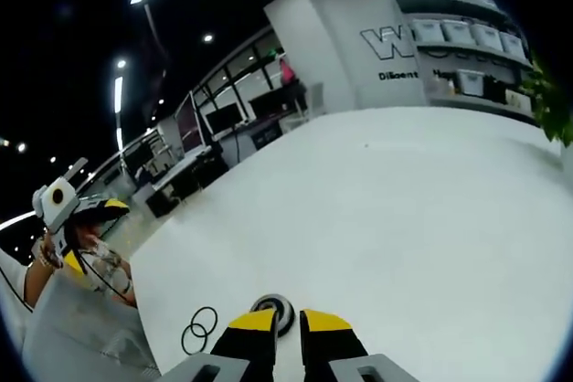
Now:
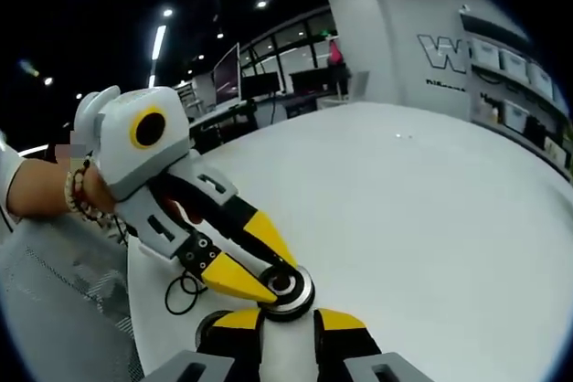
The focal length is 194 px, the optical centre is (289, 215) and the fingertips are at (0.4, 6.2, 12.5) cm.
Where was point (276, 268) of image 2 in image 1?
[261, 301]
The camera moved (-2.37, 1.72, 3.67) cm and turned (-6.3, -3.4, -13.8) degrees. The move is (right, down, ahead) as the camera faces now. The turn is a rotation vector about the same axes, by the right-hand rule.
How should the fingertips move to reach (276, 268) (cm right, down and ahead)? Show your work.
Same point in image 1: (261, 301)
Lens distortion: too large to triangulate
Depth by eye ≈ 13.7 cm
Right of the camera ≈ -1.0 cm
Down from the camera ≈ 3.9 cm
Offset = (right, down, depth) - fingertips = (-1.0, 3.9, 13.7) - (0.4, 6.2, 12.5) = (-1.4, -2.3, 1.2) cm
Between the fingers? no
